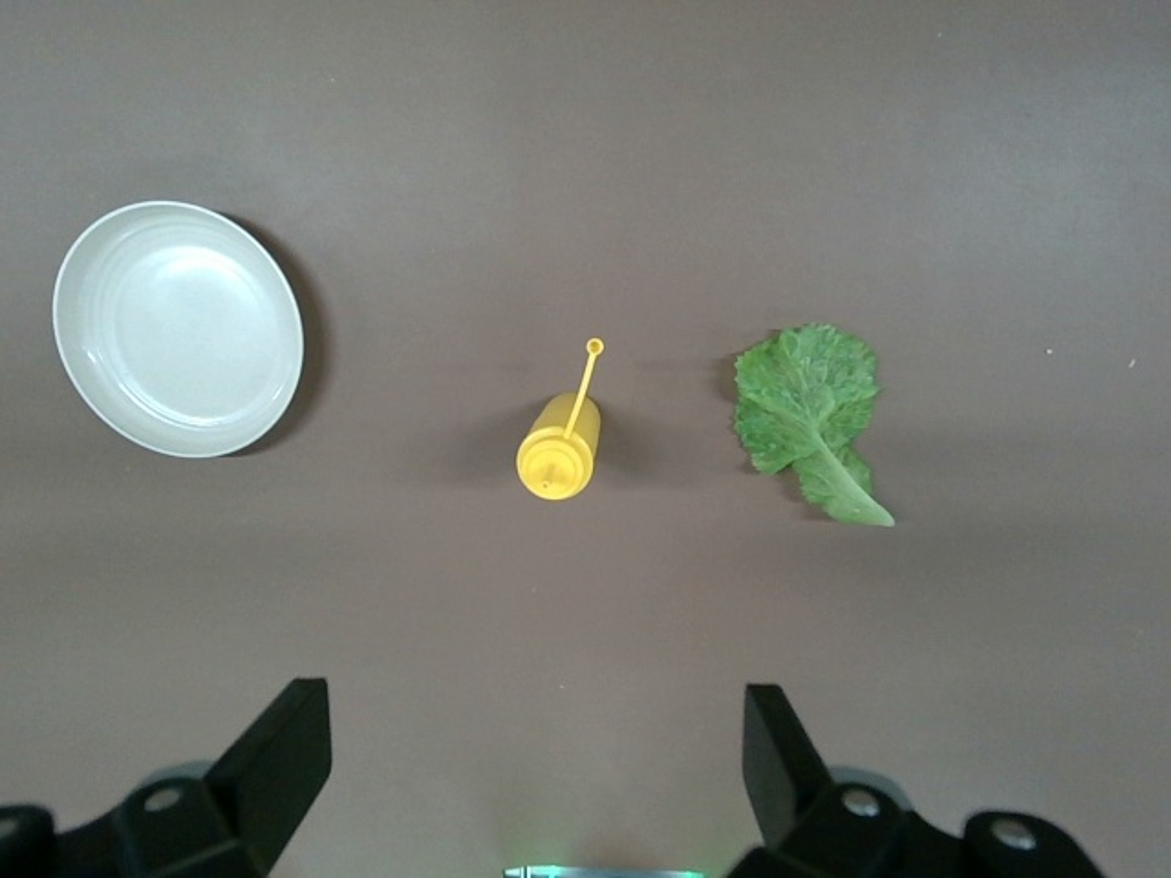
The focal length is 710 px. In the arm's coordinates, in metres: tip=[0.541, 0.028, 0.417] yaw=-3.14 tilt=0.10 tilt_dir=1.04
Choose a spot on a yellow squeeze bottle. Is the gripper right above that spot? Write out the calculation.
Yellow squeeze bottle: pixel (555, 458)
Spot straight below the gripper: (592, 440)
Error right in the image ~ -0.021 m
Error up in the image ~ -0.004 m
Image right, in the arm's axes = (cos(yaw), sin(yaw)) = (cos(-3.14), sin(-3.14)) = (-1.000, -0.002)
Image up, in the arm's axes = (-sin(yaw), cos(yaw)) = (0.002, -1.000)
Move = error right * image right + error up * image up = -0.021 * (-1.000, -0.002) + (-0.004) * (0.002, -1.000) = (0.021, 0.004) m
Goal = tip + move = (0.541, 0.028) + (0.021, 0.004) = (0.562, 0.032) m
Length of the move = sqrt(0.021**2 + 0.004**2) = 0.021 m
Lined up (within 0.02 m)? 0.021 >= 0.02, so no
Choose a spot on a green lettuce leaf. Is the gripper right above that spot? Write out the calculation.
Green lettuce leaf: pixel (807, 388)
Spot straight below the gripper: (592, 440)
Error right in the image ~ 0.162 m
Error up in the image ~ 0.021 m
Image right, in the arm's axes = (cos(yaw), sin(yaw)) = (cos(-3.14), sin(-3.14)) = (-1.000, -0.002)
Image up, in the arm's axes = (-sin(yaw), cos(yaw)) = (0.002, -1.000)
Move = error right * image right + error up * image up = 0.162 * (-1.000, -0.002) + 0.021 * (0.002, -1.000) = (-0.162, -0.021) m
Goal = tip + move = (0.541, 0.028) + (-0.162, -0.021) = (0.379, 0.007) m
Length of the move = sqrt((-0.162)**2 + (-0.021)**2) = 0.163 m
Lined up (within 0.02 m)? 0.163 >= 0.02, so no
